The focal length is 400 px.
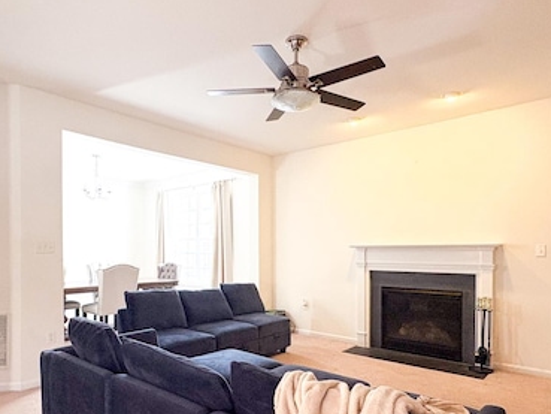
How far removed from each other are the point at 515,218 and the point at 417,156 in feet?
4.39

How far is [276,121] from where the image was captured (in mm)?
4979

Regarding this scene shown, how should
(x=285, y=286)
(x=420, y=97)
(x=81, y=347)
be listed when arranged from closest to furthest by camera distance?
(x=81, y=347) < (x=420, y=97) < (x=285, y=286)

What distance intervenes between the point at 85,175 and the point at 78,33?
17.6 feet

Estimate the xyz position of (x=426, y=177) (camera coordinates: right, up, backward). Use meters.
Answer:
(1.84, 0.32, -5.19)

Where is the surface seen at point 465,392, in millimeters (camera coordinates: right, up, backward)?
(1722, -1711, -3618)

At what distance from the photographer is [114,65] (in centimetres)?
343

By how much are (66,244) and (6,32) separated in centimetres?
578

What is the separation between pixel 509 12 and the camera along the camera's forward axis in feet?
9.39

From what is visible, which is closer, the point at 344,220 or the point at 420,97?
the point at 420,97

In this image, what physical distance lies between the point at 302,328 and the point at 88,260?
4827 millimetres

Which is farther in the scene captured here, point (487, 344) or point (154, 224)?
point (154, 224)

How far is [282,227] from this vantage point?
6601mm

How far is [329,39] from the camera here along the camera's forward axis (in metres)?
3.12

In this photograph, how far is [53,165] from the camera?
3975mm

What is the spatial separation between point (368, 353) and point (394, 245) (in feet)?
4.55

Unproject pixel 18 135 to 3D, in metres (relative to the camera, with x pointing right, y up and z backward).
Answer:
(-2.46, 0.66, -3.77)

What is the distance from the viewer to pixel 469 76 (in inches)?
152

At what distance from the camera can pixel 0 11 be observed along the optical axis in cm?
263

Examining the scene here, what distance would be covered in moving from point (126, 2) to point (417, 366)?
4315mm

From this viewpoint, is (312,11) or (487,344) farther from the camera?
(487,344)

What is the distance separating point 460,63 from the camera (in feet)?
11.8

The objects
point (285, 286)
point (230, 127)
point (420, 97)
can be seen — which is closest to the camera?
point (420, 97)
